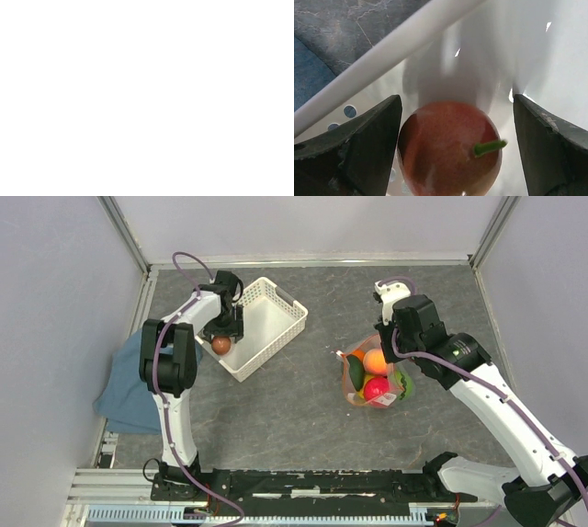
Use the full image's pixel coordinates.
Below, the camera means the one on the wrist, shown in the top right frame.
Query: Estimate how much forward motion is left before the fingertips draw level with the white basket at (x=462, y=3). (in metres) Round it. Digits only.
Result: 0.02
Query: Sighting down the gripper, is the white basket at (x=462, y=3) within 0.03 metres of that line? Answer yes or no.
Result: No.
